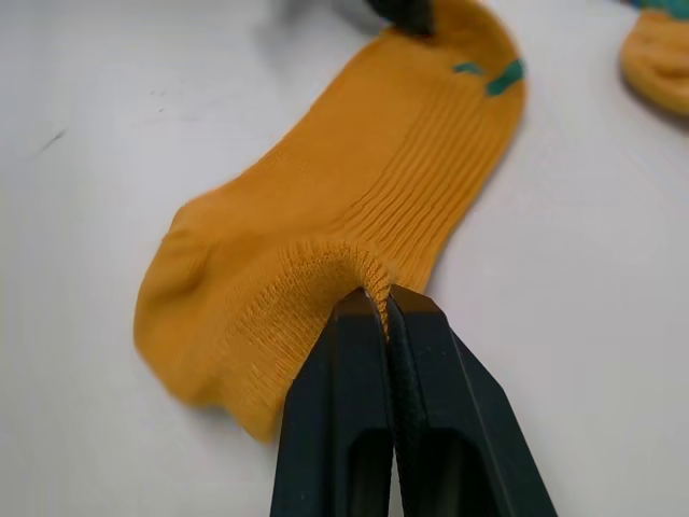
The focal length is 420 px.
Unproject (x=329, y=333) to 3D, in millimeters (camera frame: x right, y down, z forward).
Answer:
(-3, 14, 77)

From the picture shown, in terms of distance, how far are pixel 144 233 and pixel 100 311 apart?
0.030 metres

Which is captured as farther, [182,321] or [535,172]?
[535,172]

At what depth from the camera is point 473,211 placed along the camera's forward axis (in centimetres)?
15.0

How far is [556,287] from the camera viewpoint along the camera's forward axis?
135mm

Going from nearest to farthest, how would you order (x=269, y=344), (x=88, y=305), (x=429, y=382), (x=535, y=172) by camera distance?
(x=429, y=382) → (x=269, y=344) → (x=88, y=305) → (x=535, y=172)

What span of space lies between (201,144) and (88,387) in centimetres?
9.3

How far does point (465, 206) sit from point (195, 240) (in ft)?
0.302

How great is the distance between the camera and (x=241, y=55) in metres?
0.186

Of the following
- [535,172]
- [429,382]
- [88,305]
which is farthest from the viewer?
[535,172]

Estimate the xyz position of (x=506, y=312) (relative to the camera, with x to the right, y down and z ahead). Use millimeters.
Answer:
(50, 17, 130)

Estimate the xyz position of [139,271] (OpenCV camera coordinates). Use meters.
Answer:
(-0.065, 0.005, 0.134)

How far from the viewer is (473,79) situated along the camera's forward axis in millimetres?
181

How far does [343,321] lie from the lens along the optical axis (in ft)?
0.254

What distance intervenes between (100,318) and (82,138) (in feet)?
0.256

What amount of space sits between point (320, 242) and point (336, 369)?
4.7 centimetres

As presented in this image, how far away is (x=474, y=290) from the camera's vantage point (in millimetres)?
134

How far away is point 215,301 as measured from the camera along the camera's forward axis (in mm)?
115

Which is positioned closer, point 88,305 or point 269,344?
point 269,344

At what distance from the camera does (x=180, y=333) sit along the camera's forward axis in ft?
0.385

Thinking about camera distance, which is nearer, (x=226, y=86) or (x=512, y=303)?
(x=512, y=303)

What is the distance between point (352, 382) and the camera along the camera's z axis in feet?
0.209

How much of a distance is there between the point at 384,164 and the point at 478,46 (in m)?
0.080
